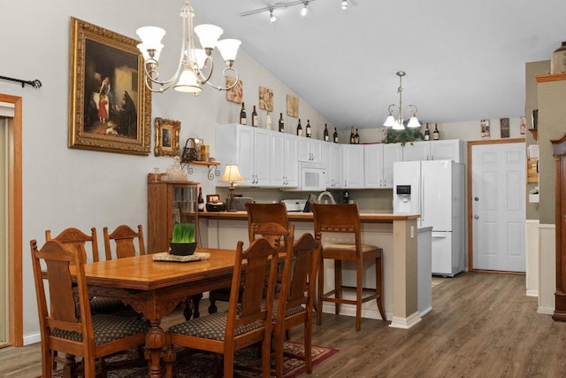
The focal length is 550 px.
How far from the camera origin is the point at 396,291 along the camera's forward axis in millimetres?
4844

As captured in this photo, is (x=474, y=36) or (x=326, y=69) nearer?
(x=474, y=36)

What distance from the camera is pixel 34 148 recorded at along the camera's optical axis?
4441 millimetres

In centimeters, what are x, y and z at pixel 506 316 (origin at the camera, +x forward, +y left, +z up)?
(530, -217, -124)

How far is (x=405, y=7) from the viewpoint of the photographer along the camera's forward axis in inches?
221

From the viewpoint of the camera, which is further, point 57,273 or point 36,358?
point 36,358

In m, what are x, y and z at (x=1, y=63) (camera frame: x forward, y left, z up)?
(4.16, 2.15, 0.96)

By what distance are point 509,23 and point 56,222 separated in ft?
16.0

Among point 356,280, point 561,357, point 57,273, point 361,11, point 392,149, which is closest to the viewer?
point 57,273

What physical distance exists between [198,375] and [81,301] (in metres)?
1.18

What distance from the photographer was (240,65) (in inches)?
270

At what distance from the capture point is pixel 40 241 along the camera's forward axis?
177 inches

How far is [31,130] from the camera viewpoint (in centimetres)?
441

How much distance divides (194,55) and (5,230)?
2.10 m

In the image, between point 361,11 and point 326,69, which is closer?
point 361,11

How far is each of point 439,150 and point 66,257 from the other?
685 centimetres

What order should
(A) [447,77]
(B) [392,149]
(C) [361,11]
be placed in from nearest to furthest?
(C) [361,11]
(A) [447,77]
(B) [392,149]

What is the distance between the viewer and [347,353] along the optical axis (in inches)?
157

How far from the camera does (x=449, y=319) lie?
5160mm

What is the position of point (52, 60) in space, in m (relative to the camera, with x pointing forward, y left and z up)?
(4.56, 1.93, 1.07)

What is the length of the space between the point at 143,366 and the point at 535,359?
8.90ft

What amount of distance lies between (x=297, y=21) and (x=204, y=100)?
1.38 meters

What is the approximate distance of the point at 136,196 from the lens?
17.8 feet
